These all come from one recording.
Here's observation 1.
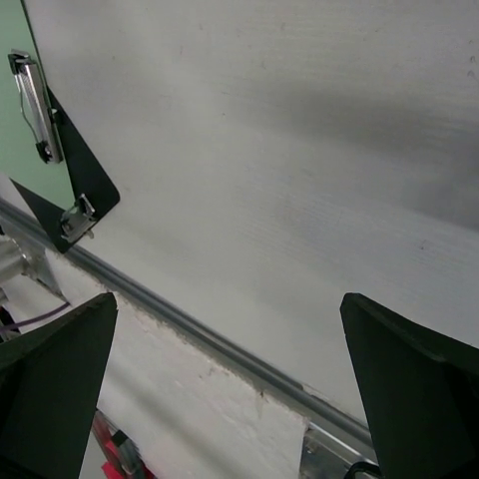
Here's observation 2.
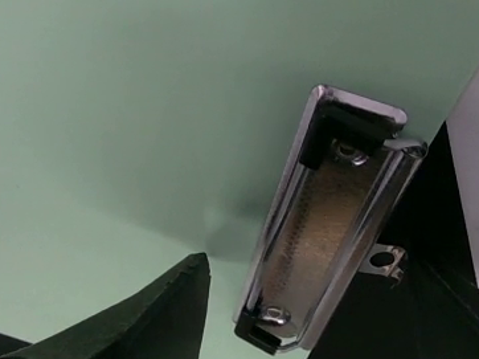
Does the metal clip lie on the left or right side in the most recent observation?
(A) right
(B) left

(A)

